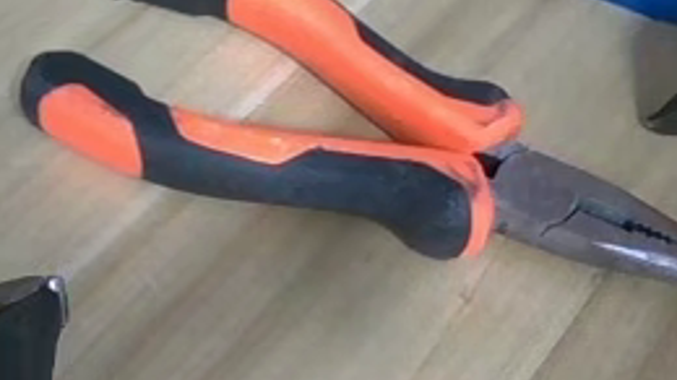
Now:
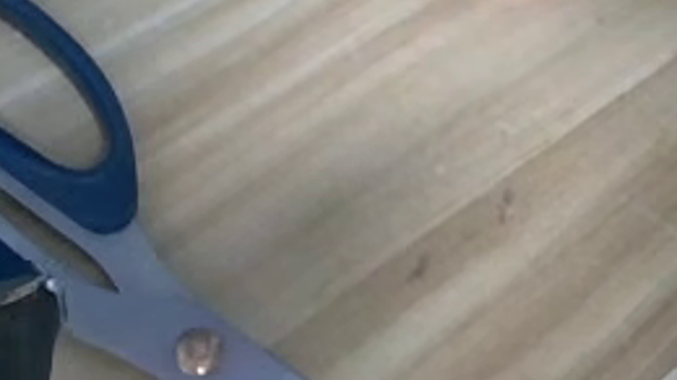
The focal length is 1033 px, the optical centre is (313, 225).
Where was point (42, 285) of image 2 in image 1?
on the gripper
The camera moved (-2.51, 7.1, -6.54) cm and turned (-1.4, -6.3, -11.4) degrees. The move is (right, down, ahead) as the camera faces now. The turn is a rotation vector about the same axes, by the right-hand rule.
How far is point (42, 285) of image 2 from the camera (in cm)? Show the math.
Same point in image 1: it moves with the camera, so can't triangulate
Depth ≈ 10.4 cm
